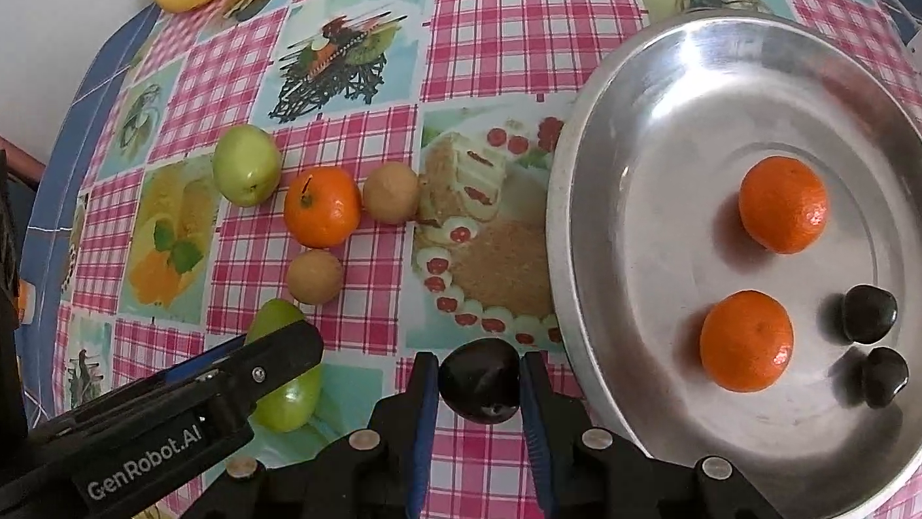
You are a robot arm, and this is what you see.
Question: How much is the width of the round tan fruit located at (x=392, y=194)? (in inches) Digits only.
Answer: 1.0

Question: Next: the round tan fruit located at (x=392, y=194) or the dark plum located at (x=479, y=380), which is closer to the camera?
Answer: dark plum

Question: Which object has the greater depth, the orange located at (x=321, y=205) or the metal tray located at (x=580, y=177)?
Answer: orange

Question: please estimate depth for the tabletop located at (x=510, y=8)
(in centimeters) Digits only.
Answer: 20.1

